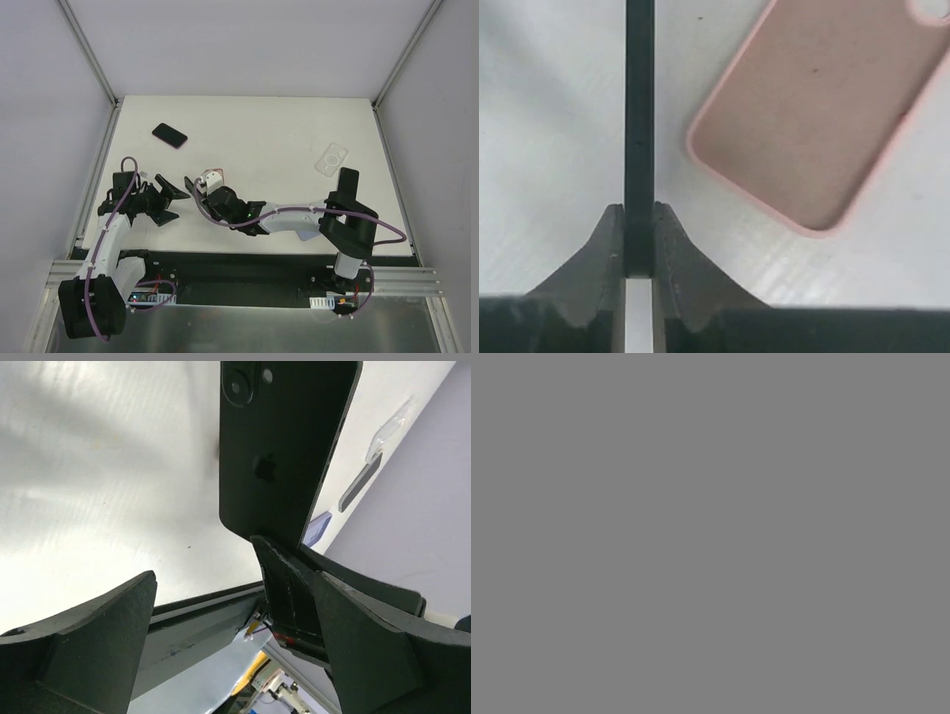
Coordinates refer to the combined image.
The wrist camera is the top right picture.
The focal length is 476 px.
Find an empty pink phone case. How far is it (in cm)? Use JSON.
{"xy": [851, 56], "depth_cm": 20.7}
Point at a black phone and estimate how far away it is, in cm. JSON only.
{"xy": [640, 44], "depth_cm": 12.5}
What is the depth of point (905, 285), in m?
0.195
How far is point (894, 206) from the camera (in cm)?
19.9
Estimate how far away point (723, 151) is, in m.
0.209
